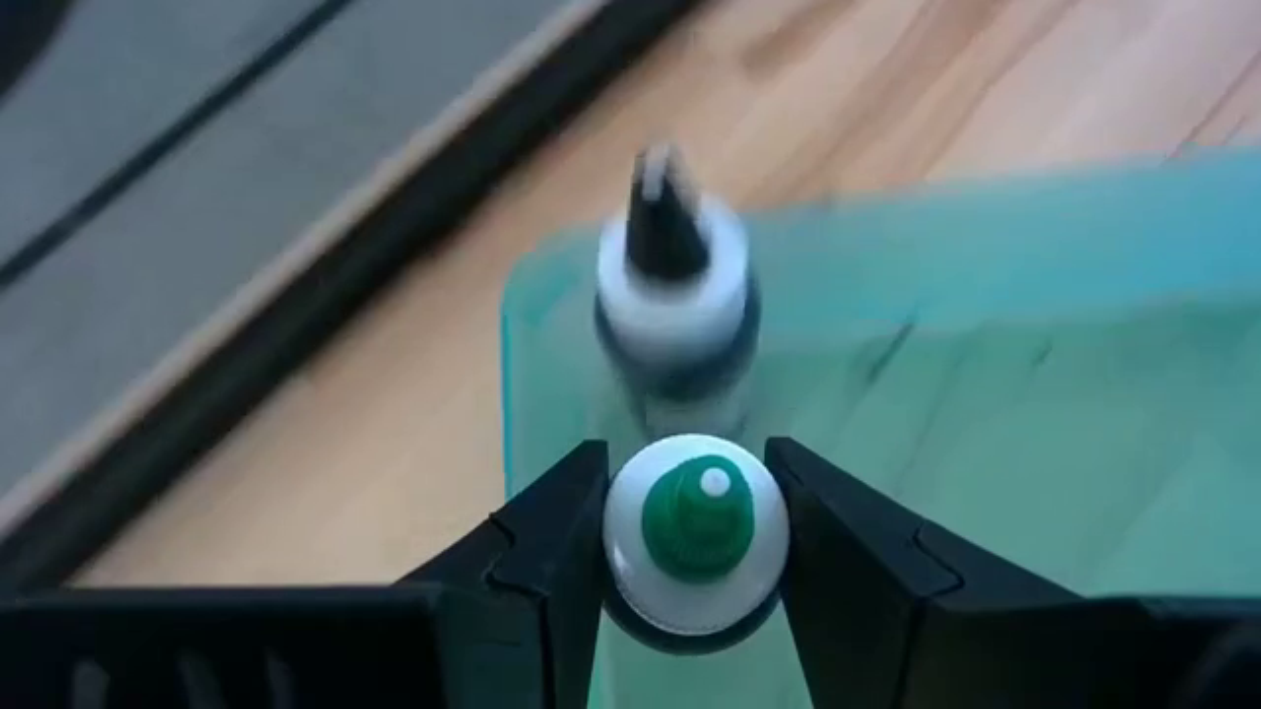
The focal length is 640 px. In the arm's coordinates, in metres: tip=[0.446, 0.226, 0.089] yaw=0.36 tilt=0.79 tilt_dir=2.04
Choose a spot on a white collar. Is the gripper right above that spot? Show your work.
White collar: at (676, 318)
Spot straight below the gripper: (693, 471)
Error right in the image: about -0.002 m
Error up in the image: about 0.023 m
Image right, in the arm's axes = (cos(yaw), sin(yaw)) = (cos(0.36), sin(0.36)) = (0.936, 0.352)
Image up, in the arm's axes = (-sin(yaw), cos(yaw)) = (-0.352, 0.936)
Move = error right * image right + error up * image up = -0.002 * (0.936, 0.352) + 0.023 * (-0.352, 0.936) = (-0.010, 0.021) m
New position = tip + move = (0.446, 0.226) + (-0.010, 0.021) = (0.436, 0.247) m
Length of the move = sqrt((-0.010)^2 + 0.021^2) = 0.023 m
Lined up (within 0.02 m)? 0.023 >= 0.02, so no
